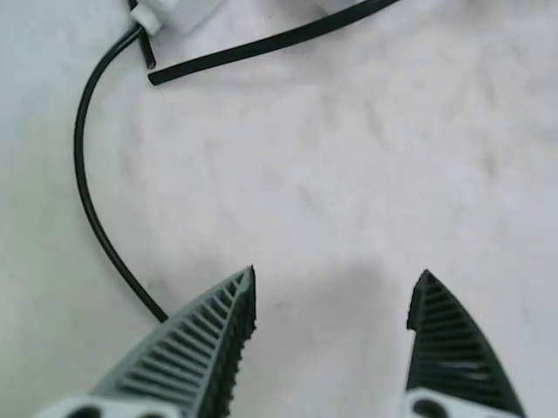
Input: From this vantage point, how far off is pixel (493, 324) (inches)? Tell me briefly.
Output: Somewhere near 4.9 inches.
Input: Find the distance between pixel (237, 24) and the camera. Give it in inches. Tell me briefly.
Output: Its depth is about 6.1 inches.
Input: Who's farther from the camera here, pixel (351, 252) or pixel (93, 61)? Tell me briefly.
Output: That's pixel (93, 61).
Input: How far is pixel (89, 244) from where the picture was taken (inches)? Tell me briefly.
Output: Approximately 5.9 inches.
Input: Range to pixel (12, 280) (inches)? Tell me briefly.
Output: Its depth is about 5.9 inches.
